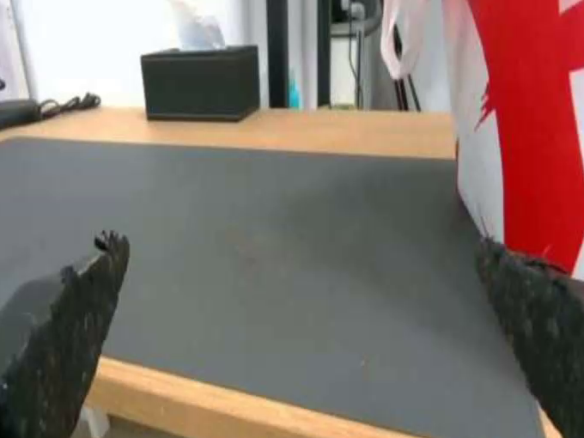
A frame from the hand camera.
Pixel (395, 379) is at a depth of 261mm.
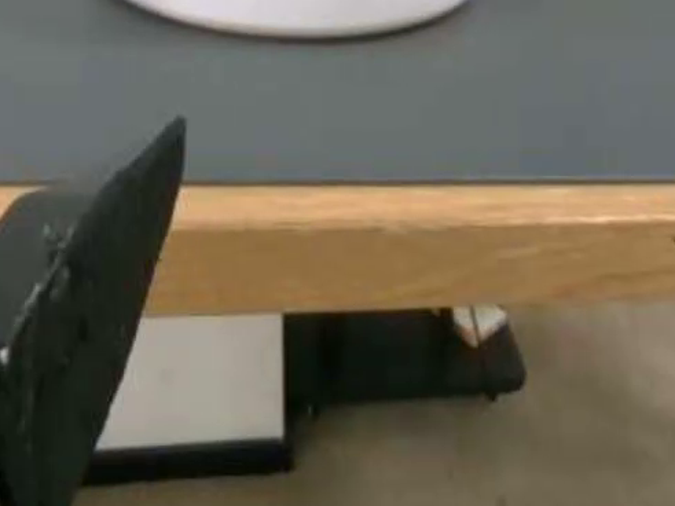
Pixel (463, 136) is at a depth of 236mm.
